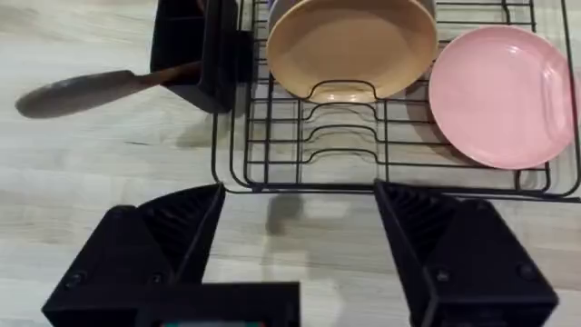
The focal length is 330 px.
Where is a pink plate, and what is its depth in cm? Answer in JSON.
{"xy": [504, 91], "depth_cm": 41.4}
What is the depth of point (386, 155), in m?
0.422
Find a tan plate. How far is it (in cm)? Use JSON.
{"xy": [349, 41], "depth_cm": 35.6}
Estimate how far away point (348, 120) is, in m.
0.434
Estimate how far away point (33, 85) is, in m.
0.455
